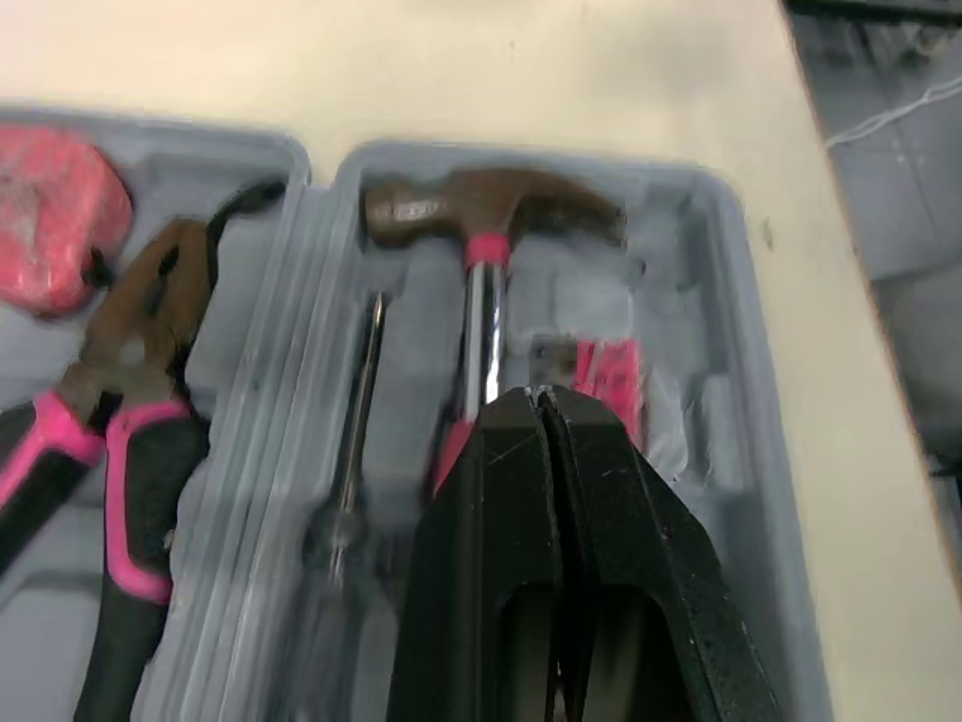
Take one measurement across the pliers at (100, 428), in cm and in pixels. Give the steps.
Actual span ≈ 4.2 cm
Edge pixels: (20, 406), (204, 457)
Apparent span = √((204 − 20)² + (457 − 406)²) = 191 px
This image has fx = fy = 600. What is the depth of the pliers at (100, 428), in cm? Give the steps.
Depth = focal length × actual span / apparent span = 600 × 4.2 / 191 = 13.2 cm
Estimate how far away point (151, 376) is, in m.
0.137
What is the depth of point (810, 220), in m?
0.197
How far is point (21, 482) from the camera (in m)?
0.123
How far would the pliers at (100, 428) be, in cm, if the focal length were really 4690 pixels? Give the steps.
Depth = focal length × actual span / apparent span = 4690 × 4.2 / 191 = 103.1 cm
